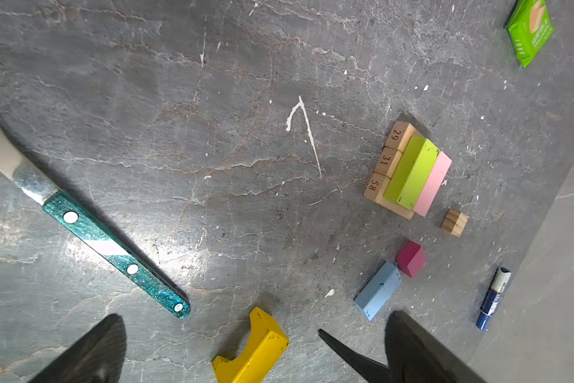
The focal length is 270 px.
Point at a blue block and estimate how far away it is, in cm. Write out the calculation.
Location: (377, 296)
Opposite edges: (361, 312), (397, 266)
Span in the image = sqrt((397 - 361)^2 + (312 - 266)^2) = 58 px
True span ≈ 6.4 cm
Depth = focal length * true span / span in the image = 270 * 6.4 / 58 = 29.8 cm
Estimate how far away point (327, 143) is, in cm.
22.5
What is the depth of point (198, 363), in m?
0.224
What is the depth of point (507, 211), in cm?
48.1
